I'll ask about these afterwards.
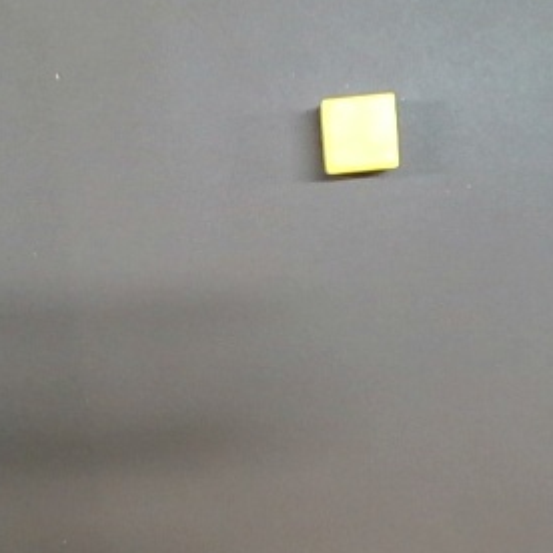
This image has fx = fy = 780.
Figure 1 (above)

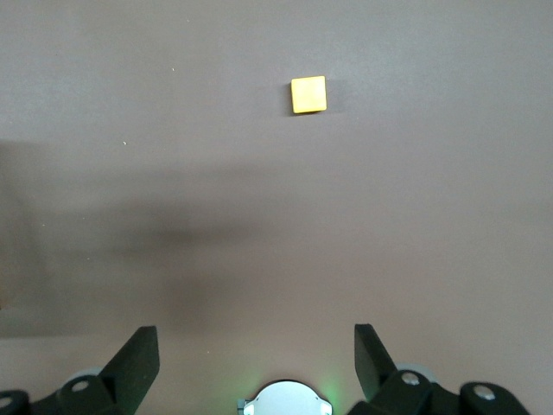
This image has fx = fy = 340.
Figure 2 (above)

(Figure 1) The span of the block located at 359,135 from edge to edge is 52 millimetres.
